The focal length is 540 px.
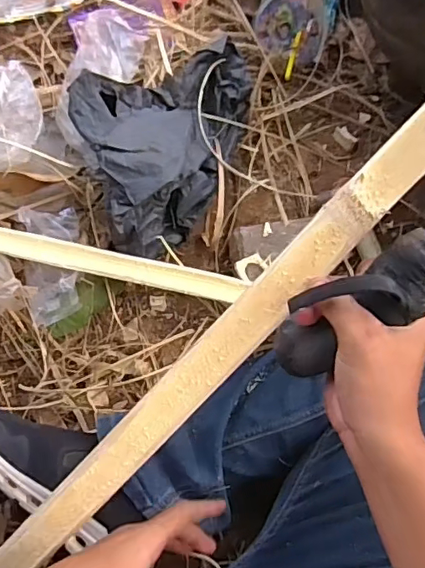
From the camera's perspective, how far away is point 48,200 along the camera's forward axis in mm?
668

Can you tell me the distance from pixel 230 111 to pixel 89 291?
0.898 feet

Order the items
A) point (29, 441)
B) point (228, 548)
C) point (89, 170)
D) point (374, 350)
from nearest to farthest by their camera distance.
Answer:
point (374, 350), point (29, 441), point (228, 548), point (89, 170)

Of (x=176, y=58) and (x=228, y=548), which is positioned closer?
(x=228, y=548)

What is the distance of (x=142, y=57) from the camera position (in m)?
0.705

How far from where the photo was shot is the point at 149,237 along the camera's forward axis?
24.84 inches

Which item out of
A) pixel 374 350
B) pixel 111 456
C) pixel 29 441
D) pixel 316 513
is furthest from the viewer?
pixel 29 441

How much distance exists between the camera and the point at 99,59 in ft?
2.197

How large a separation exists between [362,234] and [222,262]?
32.7cm

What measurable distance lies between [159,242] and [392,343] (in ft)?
1.200

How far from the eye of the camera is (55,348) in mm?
625

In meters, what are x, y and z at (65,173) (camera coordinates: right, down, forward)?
(-0.175, -0.129, 0.648)

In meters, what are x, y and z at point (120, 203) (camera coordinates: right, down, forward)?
(-0.101, -0.086, 0.594)

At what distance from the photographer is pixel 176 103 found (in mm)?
664

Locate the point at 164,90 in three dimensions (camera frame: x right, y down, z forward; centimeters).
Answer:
(-5.8, -23.0, 66.8)

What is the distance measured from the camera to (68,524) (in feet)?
1.245

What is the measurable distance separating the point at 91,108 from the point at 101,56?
0.281 ft

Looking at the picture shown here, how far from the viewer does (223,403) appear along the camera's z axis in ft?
1.857

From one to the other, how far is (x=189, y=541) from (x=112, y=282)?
1.054 ft

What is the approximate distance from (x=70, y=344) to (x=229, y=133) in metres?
0.316

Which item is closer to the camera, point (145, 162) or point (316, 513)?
point (316, 513)

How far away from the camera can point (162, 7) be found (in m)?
0.753

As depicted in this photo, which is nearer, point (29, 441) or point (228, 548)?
point (29, 441)
